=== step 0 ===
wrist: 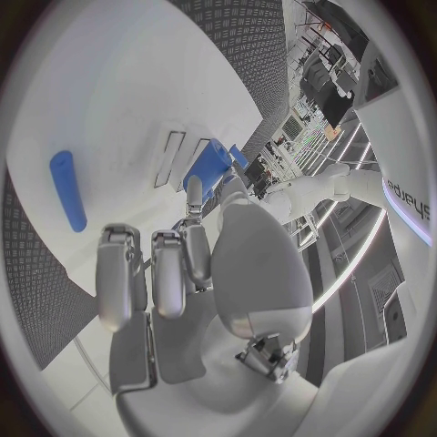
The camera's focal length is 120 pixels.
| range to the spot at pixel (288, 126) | 191 centimetres. |
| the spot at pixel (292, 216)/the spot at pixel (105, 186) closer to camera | The spot at pixel (105, 186). |
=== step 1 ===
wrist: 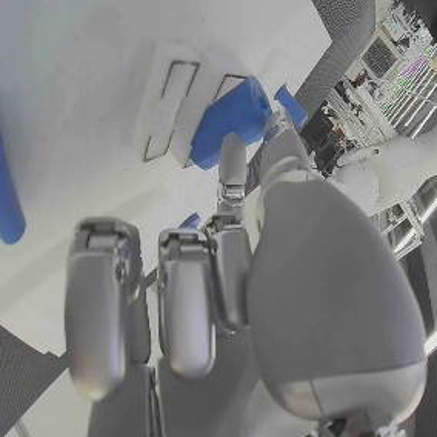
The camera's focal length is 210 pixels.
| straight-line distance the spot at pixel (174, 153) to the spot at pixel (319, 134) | 189 centimetres. |
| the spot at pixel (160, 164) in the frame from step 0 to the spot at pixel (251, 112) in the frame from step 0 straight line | 19 centimetres. |
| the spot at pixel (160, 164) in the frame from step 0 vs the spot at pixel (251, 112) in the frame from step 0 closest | The spot at pixel (160, 164) in the frame from step 0. |
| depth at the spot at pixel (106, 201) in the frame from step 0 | 9 centimetres. |
